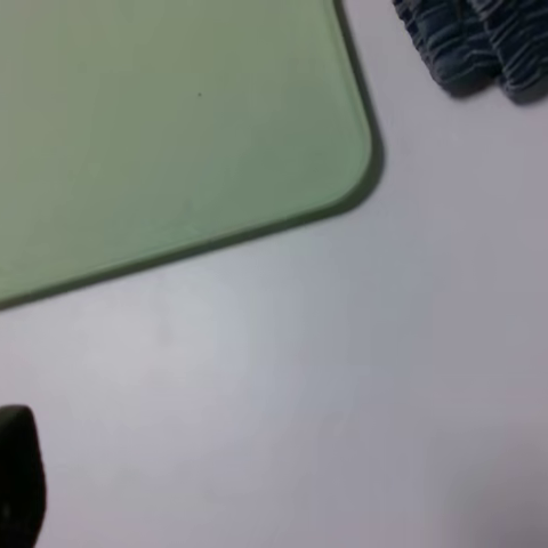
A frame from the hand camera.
how far till the fingertips are even with the tray located at (128, 137)
Round it.
Around 11 inches forward.
How far should you strafe to line up with the gathered denim located at (492, 47)? Round it.
Estimate: 3 inches to the right.
Could you work out how far sideways the hand needs to shift to line up with the tray located at (128, 137)? Round it.
4 inches to the left, approximately.
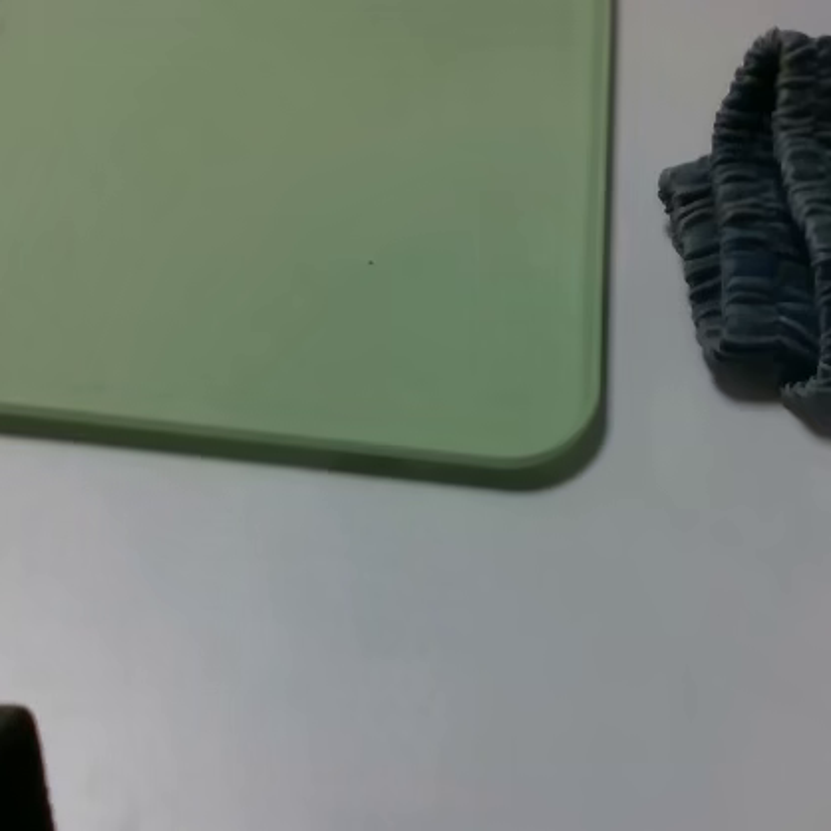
how far till the fingertips are even with the waistband located at (816, 259)
Round it.
Around 10 inches forward.
How far should you strafe to line up with the waistband located at (816, 259)? Round it.
Estimate: 4 inches to the right.
Could you work out how far sideways the hand needs to shift to line up with the tray located at (235, 217)? Round it.
3 inches to the left, approximately.
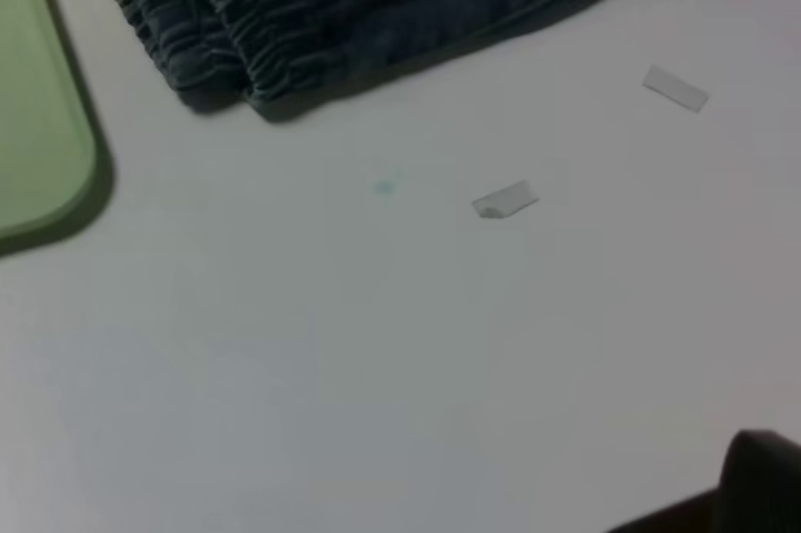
how far till the fingertips are even with the waistband located at (230, 36)
Round it.
Around 10 inches forward.
